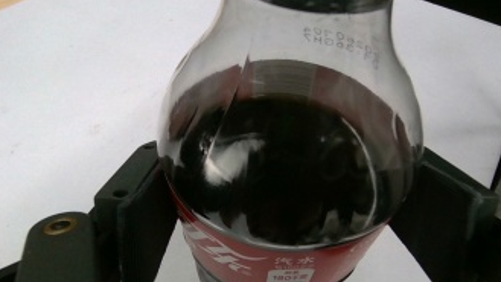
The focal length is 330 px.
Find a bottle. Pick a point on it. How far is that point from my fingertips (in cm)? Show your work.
Where the fingertips would meet: pixel (284, 179), depth ≈ 11.4 cm
Bottle: pixel (290, 141), depth ≈ 6.6 cm
Forward = object depth − fingertip depth = 6.6 − 11.4 = -4.8 cm
Right of the fingertips ≈ -0.3 cm
Down from the fingertips ≈ -1.1 cm
Total distance = √(forward² + right² + down²) = √((-4.8)² + (-0.3)² + (-1.1)²) = 4.9 cm
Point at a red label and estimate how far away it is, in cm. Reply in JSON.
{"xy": [270, 273], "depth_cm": 8.0}
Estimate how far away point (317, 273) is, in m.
0.082
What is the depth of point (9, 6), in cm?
35.7
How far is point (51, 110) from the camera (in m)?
0.274
